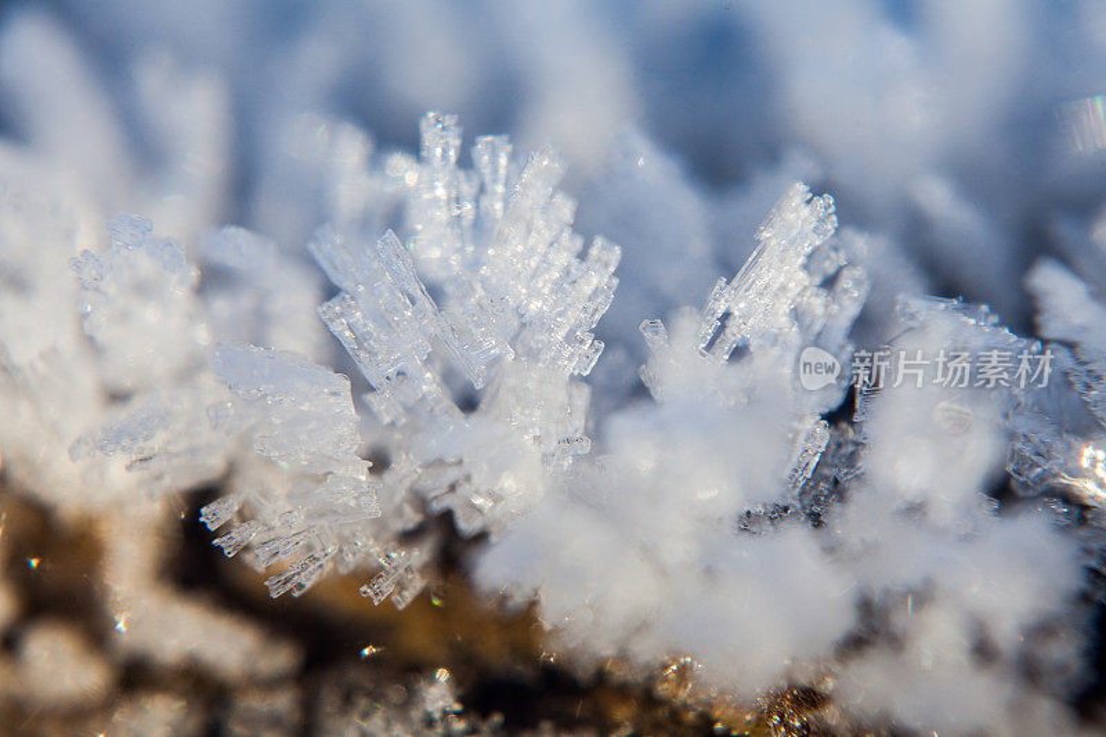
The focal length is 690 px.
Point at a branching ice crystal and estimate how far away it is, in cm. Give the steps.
Position in the image: (423, 371)
Opposite edges: (270, 591), (560, 163)
Size in the image = sqrt((560 - 270)^2 + (591 - 163)^2) = 517 px
True size: about 1.3 cm
Depth = focal length * true size / size in the image = 690 * 1.3 / 517 = 1.7 cm
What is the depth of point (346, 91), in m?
0.021
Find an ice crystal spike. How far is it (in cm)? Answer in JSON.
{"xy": [767, 275], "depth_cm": 1.8}
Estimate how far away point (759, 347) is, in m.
0.018
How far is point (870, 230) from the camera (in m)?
0.020
